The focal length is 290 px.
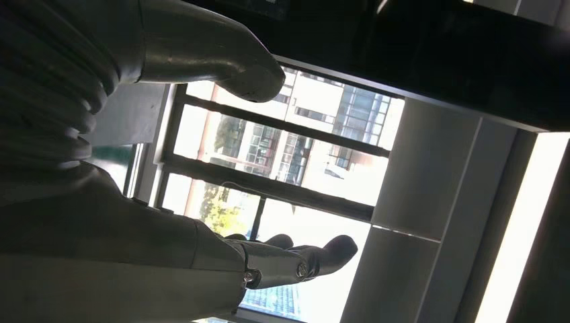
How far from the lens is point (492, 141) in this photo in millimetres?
1546

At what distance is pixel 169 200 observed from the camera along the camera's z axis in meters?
1.930

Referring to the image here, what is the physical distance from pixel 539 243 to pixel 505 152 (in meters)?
0.576

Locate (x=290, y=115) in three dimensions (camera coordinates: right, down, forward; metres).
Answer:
(0.034, -0.315, 1.816)

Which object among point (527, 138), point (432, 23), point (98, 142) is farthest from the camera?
point (527, 138)

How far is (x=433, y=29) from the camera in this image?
365 mm

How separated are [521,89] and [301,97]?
4.849ft

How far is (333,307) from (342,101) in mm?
1383

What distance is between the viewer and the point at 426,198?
159.6 cm

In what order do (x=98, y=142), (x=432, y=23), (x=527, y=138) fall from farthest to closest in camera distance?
(x=527, y=138), (x=98, y=142), (x=432, y=23)

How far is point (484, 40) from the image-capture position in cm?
36.5

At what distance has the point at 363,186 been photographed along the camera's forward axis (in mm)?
1801

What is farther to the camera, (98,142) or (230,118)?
(230,118)

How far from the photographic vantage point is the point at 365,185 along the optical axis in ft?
5.900

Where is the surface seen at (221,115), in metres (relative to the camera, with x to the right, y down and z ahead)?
(-0.405, -0.320, 1.840)

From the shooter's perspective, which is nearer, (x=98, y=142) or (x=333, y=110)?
(x=98, y=142)

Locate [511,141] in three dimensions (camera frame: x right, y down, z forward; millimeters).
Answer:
(1219, -130, 1546)

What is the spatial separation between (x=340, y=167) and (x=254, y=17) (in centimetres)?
149.4

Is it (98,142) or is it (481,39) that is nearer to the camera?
(481,39)

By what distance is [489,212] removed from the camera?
1.602 meters

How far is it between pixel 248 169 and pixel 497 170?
142.5 cm

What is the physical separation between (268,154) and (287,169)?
152 millimetres

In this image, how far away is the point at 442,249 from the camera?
1.635m
